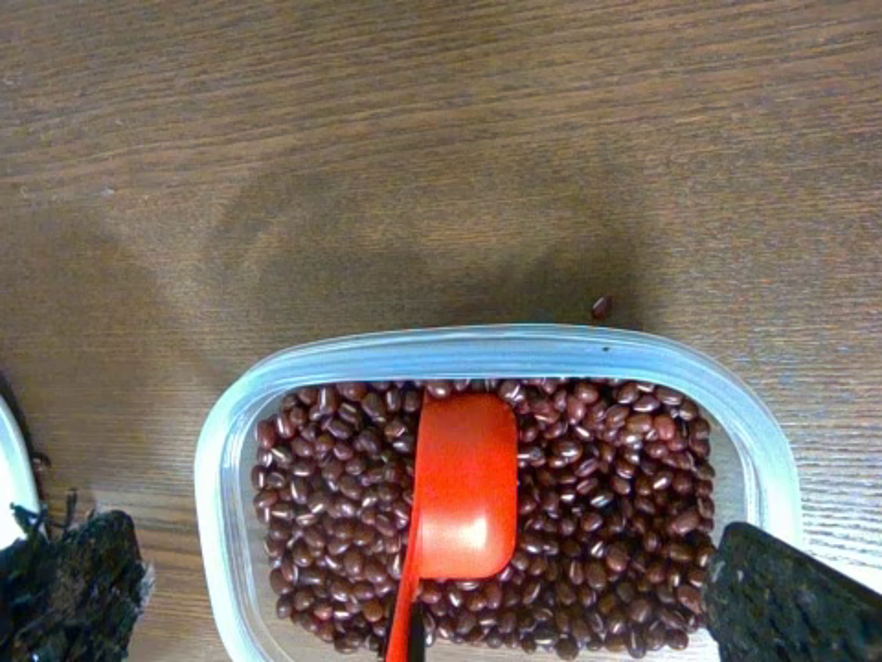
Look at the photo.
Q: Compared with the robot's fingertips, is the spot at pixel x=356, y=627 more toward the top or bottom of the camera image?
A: bottom
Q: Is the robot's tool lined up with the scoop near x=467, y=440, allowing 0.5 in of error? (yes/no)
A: no
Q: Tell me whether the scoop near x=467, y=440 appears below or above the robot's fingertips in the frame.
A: above
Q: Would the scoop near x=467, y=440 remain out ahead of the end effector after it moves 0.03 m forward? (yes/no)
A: yes
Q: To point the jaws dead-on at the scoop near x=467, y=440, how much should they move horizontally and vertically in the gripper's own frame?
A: right: 0.4 in, down: 0.9 in
